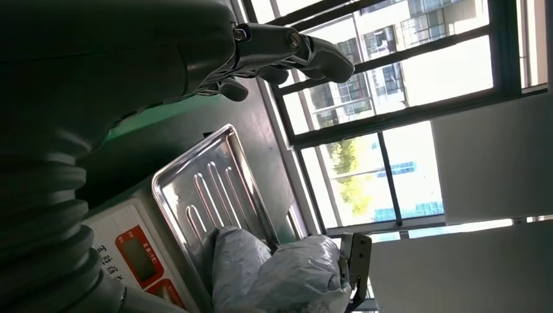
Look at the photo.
> Estimate how far from the lens pixel (165,293) is. Give it in inches.
12.2
